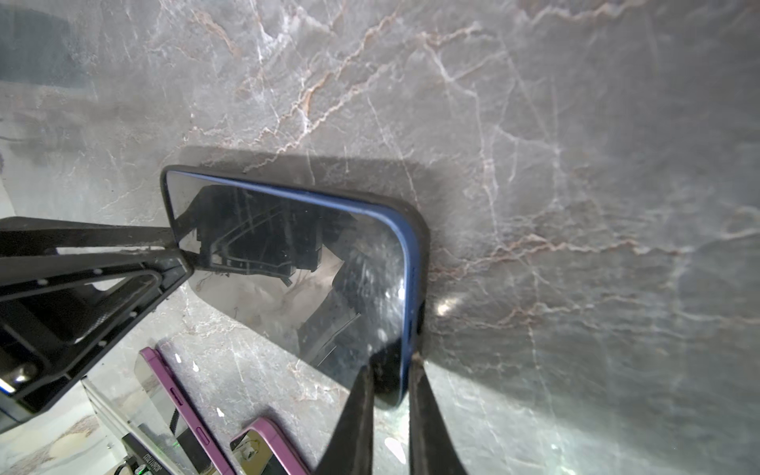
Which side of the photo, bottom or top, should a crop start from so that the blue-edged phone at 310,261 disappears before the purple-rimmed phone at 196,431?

Top

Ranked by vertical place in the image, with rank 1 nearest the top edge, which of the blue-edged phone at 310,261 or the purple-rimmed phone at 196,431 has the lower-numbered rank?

The blue-edged phone

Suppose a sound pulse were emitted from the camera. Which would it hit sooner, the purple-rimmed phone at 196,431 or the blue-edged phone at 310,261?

The blue-edged phone

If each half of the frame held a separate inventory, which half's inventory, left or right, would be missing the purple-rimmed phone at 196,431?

Right

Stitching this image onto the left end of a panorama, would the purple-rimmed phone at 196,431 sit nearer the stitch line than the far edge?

No

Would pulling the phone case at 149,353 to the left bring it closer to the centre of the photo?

No

